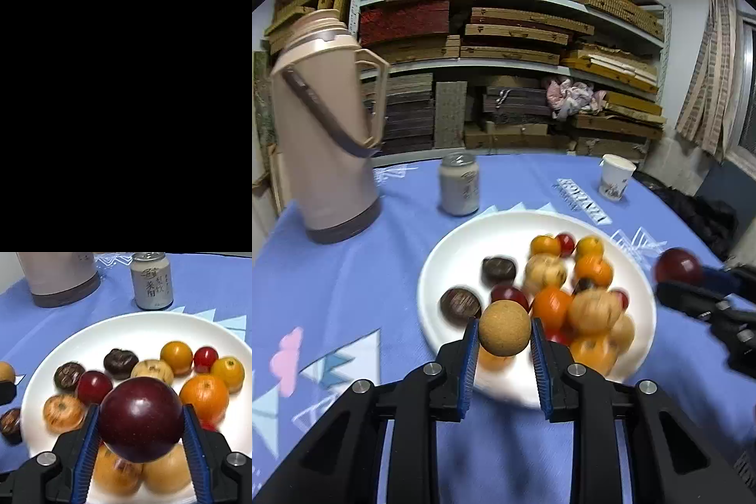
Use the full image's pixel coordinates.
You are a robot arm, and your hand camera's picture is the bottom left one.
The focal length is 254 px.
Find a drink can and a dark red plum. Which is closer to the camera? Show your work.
Drink can: pixel (152, 280), depth ~ 38.2 cm
Dark red plum: pixel (141, 420), depth ~ 10.1 cm
Compare the depths: 10.1 < 38.2
Answer: dark red plum
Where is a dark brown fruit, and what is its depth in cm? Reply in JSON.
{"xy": [9, 426], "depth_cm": 24.6}
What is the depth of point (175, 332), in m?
0.333
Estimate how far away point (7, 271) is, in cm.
137.1
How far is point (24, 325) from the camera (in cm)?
44.7
